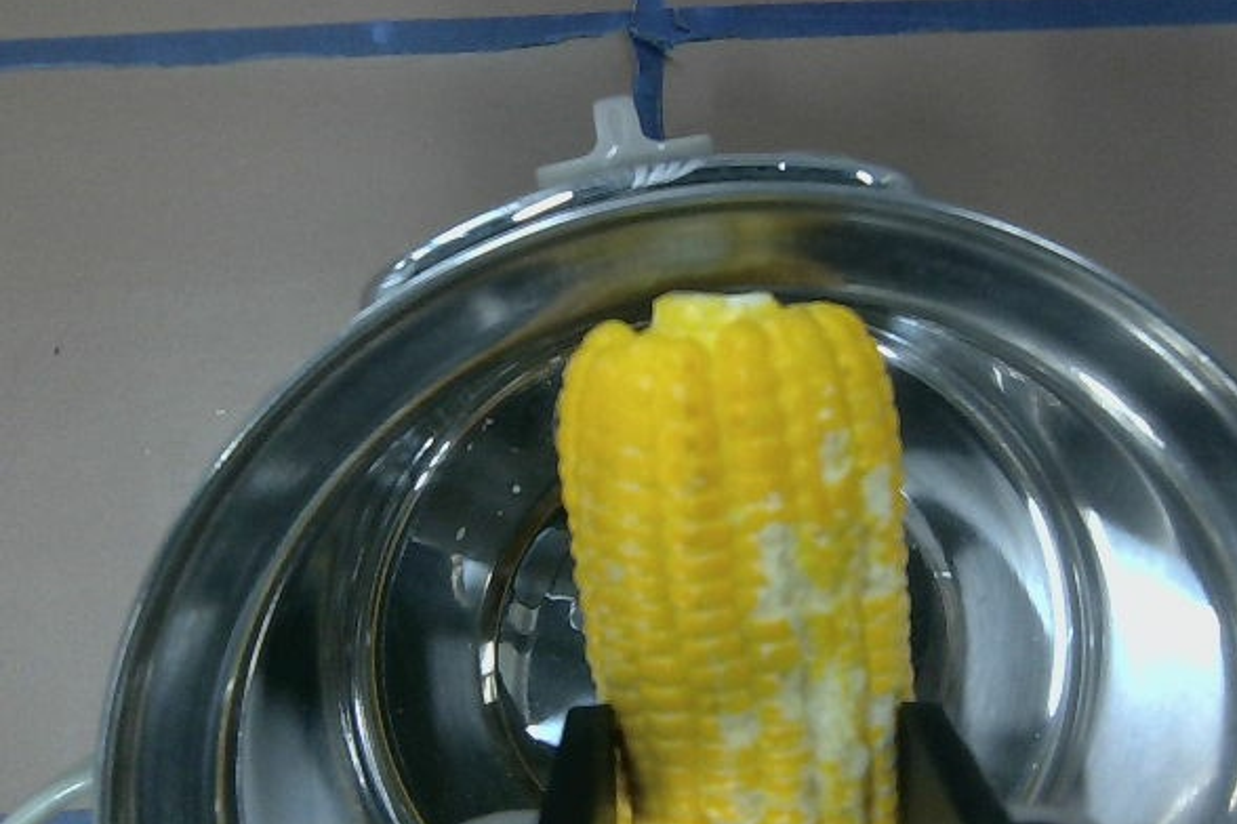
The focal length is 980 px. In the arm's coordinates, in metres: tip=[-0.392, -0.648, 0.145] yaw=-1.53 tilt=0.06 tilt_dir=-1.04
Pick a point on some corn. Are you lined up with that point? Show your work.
Corn: pixel (726, 434)
Going straight down, the gripper lands at: (754, 761)
Gap right in the image: about -0.005 m
Gap up in the image: about 0.056 m
Image right, in the arm's axes = (cos(yaw), sin(yaw)) = (cos(-1.53), sin(-1.53)) = (0.041, -0.999)
Image up, in the arm's axes = (-sin(yaw), cos(yaw)) = (0.999, 0.041)
Move = gap right * image right + gap up * image up = -0.005 * (0.041, -0.999) + 0.056 * (0.999, 0.041) = (0.056, 0.007) m
Goal = tip + move = (-0.392, -0.648) + (0.056, 0.007) = (-0.336, -0.641) m
Distance to move = sqrt(0.056^2 + 0.007^2) = 0.056 m
Lined up (within 0.02 m)? 0.056 >= 0.02, so no
